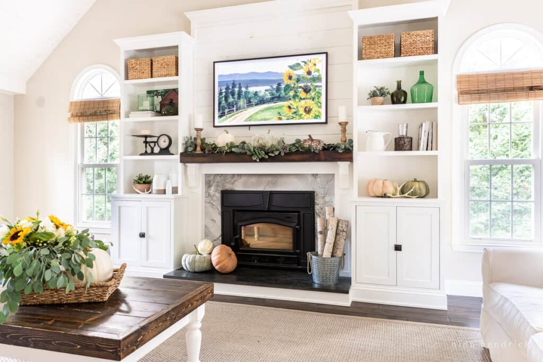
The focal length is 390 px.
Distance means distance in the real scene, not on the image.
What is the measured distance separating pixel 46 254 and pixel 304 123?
273cm

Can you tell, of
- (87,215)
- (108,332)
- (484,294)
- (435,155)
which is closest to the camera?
(108,332)

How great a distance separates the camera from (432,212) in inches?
131

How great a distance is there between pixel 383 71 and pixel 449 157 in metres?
1.06

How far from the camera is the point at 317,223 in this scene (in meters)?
3.72

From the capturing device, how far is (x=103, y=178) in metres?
4.98

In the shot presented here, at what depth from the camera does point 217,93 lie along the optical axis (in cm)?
421

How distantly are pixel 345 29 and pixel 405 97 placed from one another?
93cm

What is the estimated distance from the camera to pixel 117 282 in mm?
1979

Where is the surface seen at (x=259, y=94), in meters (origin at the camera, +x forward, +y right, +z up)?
(4.08, -0.13, 0.91)

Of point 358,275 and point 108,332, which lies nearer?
point 108,332

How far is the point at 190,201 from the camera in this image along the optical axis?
14.3 feet

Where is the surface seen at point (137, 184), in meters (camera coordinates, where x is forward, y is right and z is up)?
(4.31, -1.49, -0.04)

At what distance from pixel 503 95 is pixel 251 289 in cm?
290

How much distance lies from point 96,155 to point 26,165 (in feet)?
3.70

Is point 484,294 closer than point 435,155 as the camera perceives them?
Yes

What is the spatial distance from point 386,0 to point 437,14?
628 millimetres

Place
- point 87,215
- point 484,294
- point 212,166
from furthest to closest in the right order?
point 87,215 → point 212,166 → point 484,294

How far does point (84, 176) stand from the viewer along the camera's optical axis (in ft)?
16.6

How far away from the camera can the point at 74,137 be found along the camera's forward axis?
5.05 meters

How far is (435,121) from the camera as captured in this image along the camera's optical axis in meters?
3.68

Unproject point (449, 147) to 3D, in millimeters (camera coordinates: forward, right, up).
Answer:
(3719, 1716, 326)

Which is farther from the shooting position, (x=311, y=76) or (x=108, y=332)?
(x=311, y=76)
